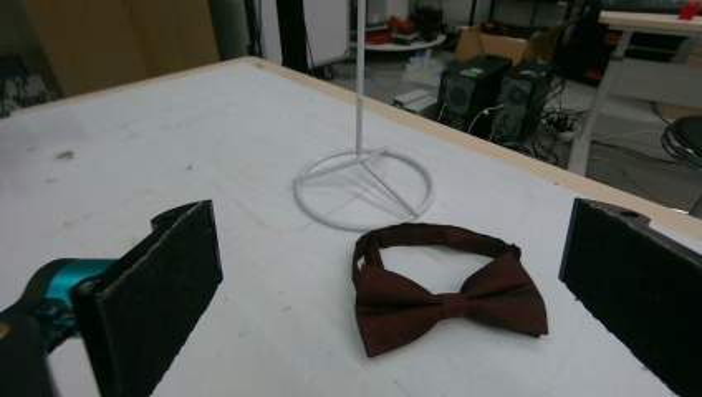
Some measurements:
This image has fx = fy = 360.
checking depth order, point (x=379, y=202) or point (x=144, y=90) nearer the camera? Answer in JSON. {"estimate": "point (x=379, y=202)"}
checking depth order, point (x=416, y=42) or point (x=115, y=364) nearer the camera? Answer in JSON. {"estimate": "point (x=115, y=364)"}
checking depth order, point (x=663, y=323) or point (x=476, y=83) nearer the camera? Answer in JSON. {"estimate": "point (x=663, y=323)"}
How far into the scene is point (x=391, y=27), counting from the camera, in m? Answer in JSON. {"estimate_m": 2.908}
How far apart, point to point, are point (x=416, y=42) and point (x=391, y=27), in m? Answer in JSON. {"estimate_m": 0.242}
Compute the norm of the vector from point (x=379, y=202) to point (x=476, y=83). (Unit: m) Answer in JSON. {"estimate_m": 1.383}
